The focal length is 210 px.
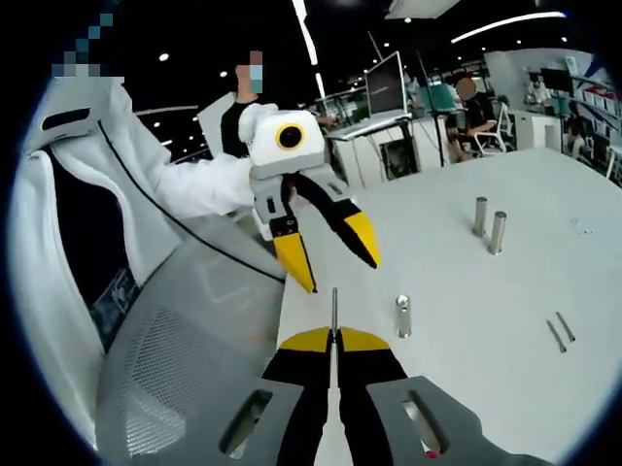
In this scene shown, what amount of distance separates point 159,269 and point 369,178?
2.14 metres

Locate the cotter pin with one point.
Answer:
[334, 309]

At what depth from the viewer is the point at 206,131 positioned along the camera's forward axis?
3.65 metres

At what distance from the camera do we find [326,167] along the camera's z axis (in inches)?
8.56

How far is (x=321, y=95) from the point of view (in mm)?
3790

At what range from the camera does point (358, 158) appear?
2026mm

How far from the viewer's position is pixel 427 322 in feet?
0.66

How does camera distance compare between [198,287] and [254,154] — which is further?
[198,287]

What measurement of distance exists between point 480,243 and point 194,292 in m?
0.43

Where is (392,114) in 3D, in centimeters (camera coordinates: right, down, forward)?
(24.8, -44.8, 62.0)

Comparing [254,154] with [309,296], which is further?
[309,296]

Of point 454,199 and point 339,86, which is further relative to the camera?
point 339,86

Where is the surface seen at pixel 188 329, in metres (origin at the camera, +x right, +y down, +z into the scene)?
(-0.175, 0.119, 0.205)

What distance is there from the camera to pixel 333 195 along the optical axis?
186mm

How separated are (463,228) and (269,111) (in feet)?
1.13

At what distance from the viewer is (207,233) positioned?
0.28 meters

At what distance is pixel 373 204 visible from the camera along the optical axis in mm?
489

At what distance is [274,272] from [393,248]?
8.28 inches
